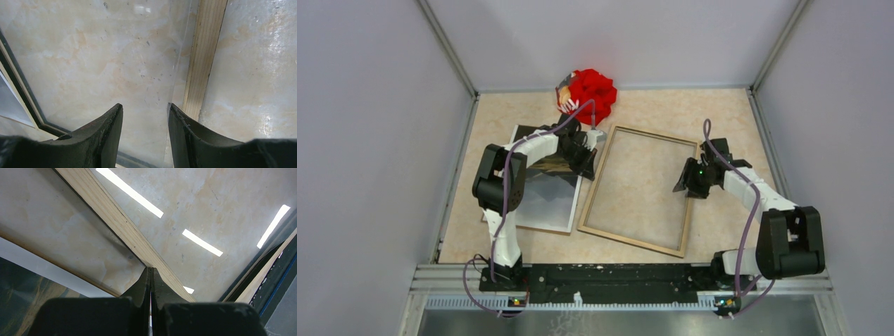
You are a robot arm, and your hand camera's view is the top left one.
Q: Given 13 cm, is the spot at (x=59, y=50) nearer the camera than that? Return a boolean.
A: false
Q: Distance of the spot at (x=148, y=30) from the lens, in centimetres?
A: 15.5
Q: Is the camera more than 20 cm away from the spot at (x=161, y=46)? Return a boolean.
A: false
